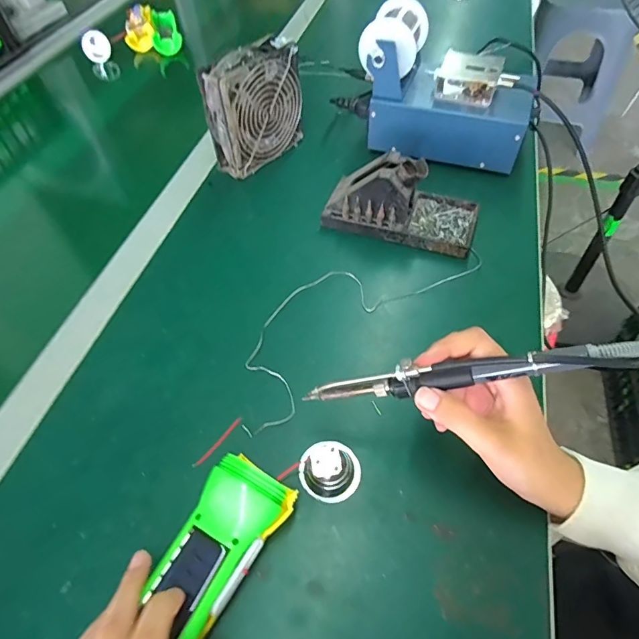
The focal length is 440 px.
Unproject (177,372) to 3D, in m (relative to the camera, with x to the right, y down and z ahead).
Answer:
(-0.124, 0.047, 0.385)

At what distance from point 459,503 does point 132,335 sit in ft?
1.02

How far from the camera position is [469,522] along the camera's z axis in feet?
1.01

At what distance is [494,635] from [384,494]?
4.04 inches

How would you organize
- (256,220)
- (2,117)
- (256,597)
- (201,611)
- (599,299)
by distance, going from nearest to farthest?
(201,611), (256,597), (256,220), (2,117), (599,299)

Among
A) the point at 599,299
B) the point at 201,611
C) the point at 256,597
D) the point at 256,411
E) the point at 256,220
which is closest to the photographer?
the point at 201,611

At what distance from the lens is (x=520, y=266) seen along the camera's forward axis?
457 mm

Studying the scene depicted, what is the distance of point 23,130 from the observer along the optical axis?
0.87 metres

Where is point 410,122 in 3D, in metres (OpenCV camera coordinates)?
(0.109, -0.234, 0.524)

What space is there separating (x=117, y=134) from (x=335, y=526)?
1.14 meters

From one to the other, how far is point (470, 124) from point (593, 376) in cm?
94.4

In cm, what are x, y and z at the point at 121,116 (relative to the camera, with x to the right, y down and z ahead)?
(-49.7, -50.9, 110.3)

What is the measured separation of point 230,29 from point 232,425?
182.4 cm

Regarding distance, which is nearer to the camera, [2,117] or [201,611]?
[201,611]

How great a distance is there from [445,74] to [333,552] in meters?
0.53

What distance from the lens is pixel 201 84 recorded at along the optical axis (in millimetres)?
479

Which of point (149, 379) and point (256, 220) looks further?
point (256, 220)

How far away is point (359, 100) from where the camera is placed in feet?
1.77

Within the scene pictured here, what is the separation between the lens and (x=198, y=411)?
14.30 inches

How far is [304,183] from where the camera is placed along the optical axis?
0.55 m

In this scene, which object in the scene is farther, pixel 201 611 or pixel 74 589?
pixel 74 589

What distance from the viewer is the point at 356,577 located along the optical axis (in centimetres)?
29.2

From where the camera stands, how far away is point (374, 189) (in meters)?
0.44
